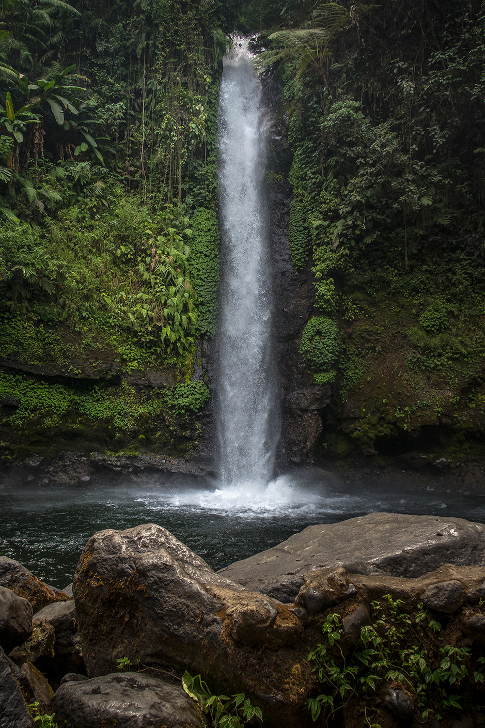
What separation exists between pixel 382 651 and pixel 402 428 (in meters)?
9.40

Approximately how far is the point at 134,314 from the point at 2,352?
3.63 m

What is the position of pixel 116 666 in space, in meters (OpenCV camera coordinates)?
(-0.82, 1.97, 2.69)

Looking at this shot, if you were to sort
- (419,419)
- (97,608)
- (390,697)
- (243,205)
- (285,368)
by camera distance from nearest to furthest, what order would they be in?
(390,697)
(97,608)
(419,419)
(285,368)
(243,205)

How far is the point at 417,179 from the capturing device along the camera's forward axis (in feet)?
38.9

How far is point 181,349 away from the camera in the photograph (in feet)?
42.1

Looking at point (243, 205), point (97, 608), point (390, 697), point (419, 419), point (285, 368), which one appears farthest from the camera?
point (243, 205)

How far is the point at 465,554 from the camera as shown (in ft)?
11.8

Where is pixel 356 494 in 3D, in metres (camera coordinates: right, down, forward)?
(3.05, 3.49, 11.13)

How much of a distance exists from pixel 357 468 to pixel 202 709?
1032cm

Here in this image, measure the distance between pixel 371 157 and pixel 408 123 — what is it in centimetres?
180

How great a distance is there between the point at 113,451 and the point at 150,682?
993 cm

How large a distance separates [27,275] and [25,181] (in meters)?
4.34

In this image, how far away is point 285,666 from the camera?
8.16 feet

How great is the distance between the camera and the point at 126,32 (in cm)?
1705

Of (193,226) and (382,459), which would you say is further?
(193,226)

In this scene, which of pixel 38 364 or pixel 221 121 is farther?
pixel 221 121

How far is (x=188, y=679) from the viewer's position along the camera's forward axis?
2.52m

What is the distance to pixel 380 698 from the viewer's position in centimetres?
238

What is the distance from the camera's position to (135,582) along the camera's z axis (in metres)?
2.82

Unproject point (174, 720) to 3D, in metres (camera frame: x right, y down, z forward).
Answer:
(-0.35, 1.85, 2.14)

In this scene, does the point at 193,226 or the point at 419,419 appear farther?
the point at 193,226

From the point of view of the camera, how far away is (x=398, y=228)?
1270 centimetres
